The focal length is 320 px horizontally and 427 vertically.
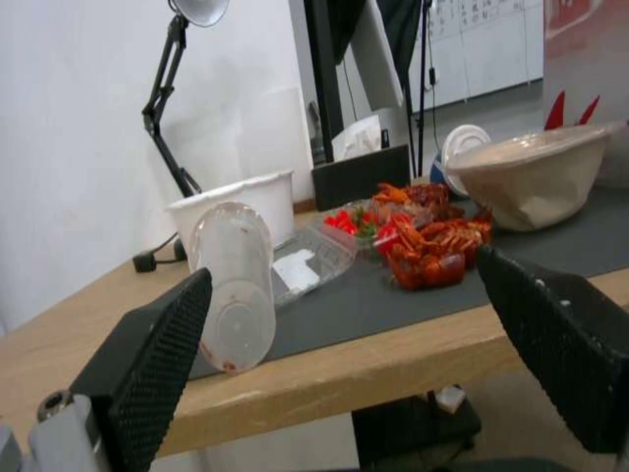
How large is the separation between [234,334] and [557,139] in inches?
16.60

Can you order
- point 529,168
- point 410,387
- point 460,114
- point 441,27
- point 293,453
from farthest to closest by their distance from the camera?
point 460,114 > point 441,27 > point 293,453 > point 529,168 > point 410,387

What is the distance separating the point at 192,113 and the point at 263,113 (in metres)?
0.194

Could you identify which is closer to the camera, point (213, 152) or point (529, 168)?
point (529, 168)

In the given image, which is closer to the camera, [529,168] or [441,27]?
[529,168]

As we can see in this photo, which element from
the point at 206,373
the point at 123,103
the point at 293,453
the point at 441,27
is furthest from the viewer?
the point at 441,27

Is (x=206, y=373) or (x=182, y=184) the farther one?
(x=182, y=184)

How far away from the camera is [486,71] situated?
8.218 feet

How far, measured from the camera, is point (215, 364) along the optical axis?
8.82 inches

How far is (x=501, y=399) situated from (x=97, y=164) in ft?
4.833

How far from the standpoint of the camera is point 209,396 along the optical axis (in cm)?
21.6

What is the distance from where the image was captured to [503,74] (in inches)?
98.85

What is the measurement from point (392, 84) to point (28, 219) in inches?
48.70

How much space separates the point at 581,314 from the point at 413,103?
106.51 inches

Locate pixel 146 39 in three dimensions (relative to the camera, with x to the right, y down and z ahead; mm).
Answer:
(-424, -374, 773)

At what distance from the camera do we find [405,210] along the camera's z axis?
40.3cm

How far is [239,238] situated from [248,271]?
1.92 inches

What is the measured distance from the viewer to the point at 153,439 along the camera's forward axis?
0.082m

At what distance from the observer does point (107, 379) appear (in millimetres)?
71

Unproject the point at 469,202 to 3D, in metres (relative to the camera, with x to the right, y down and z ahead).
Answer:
(0.227, -0.044, 0.477)

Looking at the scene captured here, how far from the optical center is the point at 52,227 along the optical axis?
2.752 feet

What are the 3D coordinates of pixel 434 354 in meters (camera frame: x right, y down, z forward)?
(0.073, 0.053, 0.201)

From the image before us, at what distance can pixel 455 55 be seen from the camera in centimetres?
248.6
